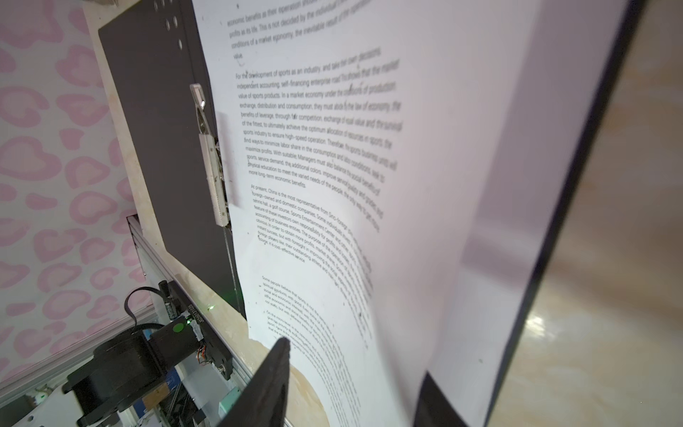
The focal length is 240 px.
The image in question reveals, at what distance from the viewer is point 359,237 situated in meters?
0.135

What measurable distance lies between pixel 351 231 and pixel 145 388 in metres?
0.405

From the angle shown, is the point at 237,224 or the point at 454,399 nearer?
the point at 454,399

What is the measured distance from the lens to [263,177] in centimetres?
17.5

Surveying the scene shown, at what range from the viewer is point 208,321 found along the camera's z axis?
0.398m

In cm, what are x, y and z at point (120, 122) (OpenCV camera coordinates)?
(-34.2, -13.4, 37.3)

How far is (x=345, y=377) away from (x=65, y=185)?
61.2cm

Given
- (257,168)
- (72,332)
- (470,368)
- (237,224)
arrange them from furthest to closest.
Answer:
(72,332) > (237,224) > (257,168) > (470,368)

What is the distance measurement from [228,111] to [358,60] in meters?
0.114

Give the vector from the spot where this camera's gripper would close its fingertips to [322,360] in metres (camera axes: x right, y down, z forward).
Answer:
(-0.013, 0.064, 0.106)

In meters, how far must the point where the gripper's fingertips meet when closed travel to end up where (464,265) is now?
0.065

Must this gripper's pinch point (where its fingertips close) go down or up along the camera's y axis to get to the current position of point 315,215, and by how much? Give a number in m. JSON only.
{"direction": "up", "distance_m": 0.050}

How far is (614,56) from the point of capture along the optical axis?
2.62 inches

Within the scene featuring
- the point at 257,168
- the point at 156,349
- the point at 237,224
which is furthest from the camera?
the point at 156,349

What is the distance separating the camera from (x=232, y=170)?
19.5 cm

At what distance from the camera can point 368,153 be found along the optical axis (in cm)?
11.5

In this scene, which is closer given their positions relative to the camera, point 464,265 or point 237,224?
point 464,265

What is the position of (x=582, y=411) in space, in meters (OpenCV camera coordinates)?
(0.101, 0.077, 0.100)

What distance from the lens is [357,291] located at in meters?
0.149

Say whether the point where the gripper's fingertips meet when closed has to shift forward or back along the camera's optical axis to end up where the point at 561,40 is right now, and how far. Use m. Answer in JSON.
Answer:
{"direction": "back", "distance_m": 0.025}

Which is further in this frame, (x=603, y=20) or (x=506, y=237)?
(x=506, y=237)

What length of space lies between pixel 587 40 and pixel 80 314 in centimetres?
88.7

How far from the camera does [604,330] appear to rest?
8.7 cm

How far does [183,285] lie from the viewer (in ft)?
1.414

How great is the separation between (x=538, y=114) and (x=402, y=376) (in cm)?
9.1

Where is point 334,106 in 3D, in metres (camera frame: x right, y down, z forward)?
(-0.002, -0.050, 0.119)

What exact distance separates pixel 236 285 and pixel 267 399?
0.765ft
